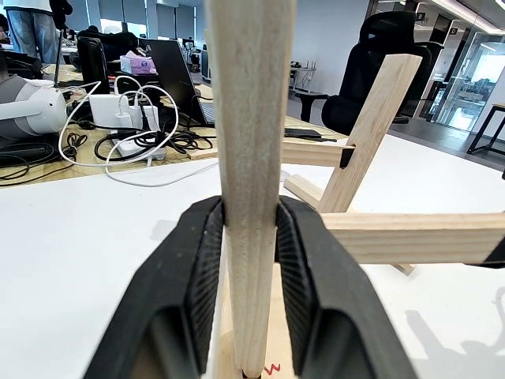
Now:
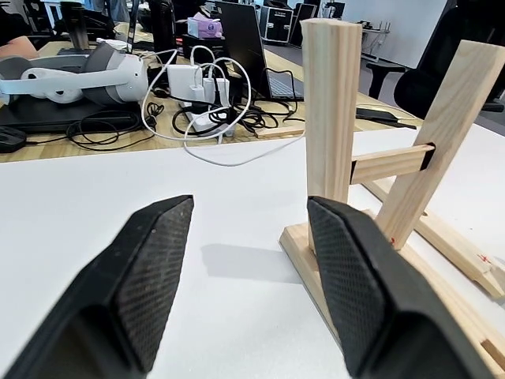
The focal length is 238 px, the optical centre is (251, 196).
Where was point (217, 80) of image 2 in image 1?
[144, 107]
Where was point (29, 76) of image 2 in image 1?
out of view
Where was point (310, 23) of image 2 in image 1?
moved
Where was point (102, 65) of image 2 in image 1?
[11, 96]
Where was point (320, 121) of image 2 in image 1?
moved
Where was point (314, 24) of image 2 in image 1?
moved
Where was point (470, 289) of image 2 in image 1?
[389, 269]
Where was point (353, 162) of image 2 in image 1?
moved
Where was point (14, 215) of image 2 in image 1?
out of view
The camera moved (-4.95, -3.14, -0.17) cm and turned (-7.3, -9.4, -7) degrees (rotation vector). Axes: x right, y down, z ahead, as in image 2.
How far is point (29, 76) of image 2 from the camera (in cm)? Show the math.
Same point in image 1: out of view, so can't triangulate
Depth: about 45.5 cm
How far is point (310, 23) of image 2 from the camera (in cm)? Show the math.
Same point in image 1: it moved, so can't triangulate
Depth: about 13.5 cm
